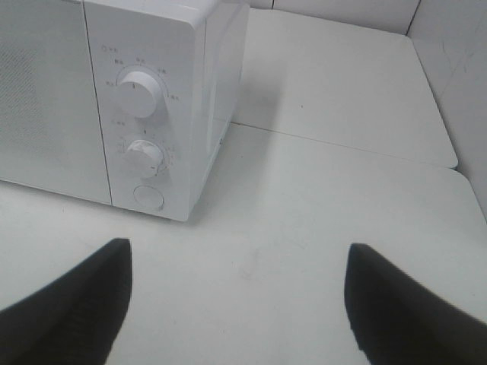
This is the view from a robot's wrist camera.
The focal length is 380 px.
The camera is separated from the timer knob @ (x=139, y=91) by 12.6 inches.
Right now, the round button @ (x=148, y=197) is 12.8 inches from the gripper tips.
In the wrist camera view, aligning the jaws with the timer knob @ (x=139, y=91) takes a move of 3.3 inches left and 0.7 inches up.
